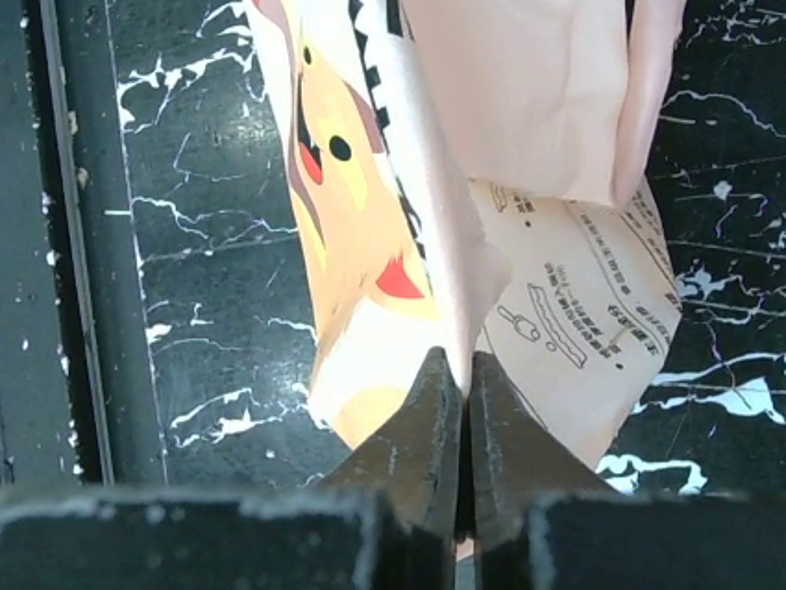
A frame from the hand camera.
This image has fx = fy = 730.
How far do the fingertips need to slide left or right to match up with the bag at 540,104? No need to be exact. Answer: Right 2 cm
